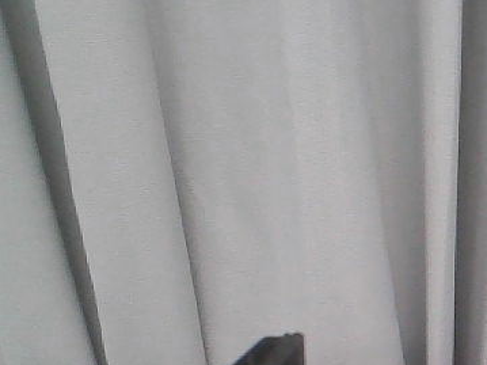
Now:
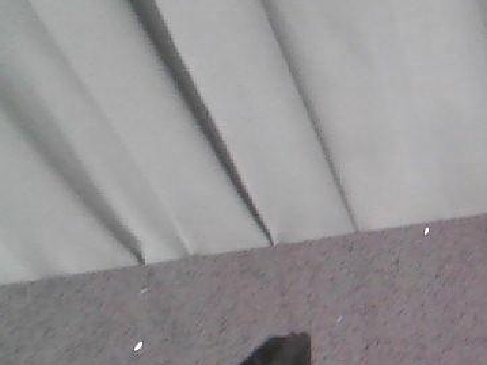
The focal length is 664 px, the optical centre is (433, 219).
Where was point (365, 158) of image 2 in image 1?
[242, 340]
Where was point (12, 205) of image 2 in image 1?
out of view
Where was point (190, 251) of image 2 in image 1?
out of view
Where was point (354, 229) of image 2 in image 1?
out of view
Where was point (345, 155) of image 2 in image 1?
[221, 335]
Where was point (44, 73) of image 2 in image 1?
out of view
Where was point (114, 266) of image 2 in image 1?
out of view
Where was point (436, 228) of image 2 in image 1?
out of view
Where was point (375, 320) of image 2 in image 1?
out of view
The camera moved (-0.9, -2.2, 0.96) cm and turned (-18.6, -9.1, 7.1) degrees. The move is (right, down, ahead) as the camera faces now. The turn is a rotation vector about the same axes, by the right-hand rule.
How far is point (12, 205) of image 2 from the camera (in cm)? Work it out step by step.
Match in image 1: out of view, so can't triangulate
Depth by eye ≈ 65.0 cm
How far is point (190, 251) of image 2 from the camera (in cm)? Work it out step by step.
Match in image 1: out of view, so can't triangulate
Depth by eye ≈ 70.6 cm
